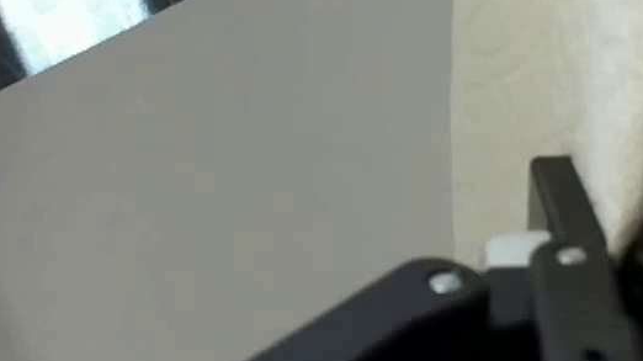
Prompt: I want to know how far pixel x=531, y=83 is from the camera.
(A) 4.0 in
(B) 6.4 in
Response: (B) 6.4 in

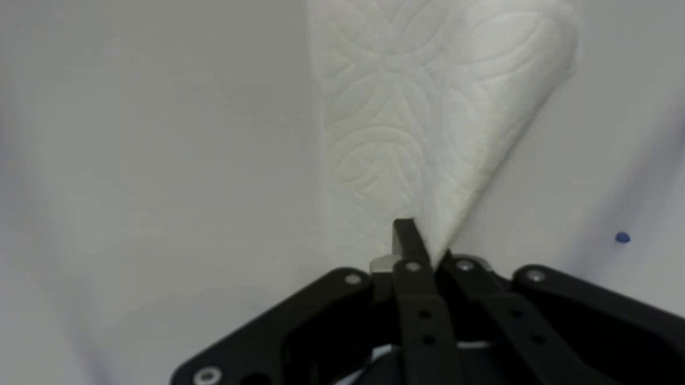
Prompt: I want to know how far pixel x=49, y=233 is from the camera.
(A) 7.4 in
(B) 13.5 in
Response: (A) 7.4 in

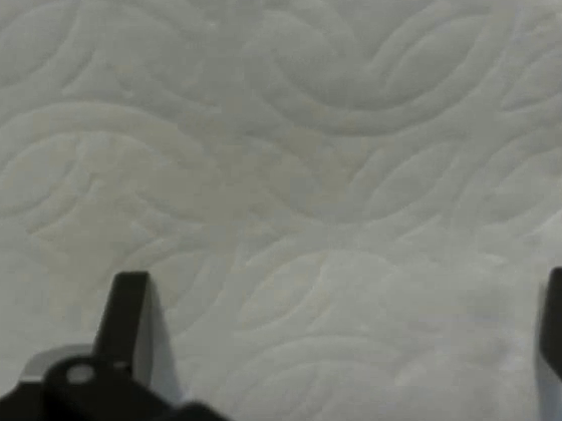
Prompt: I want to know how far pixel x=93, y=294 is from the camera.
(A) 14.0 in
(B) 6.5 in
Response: (B) 6.5 in

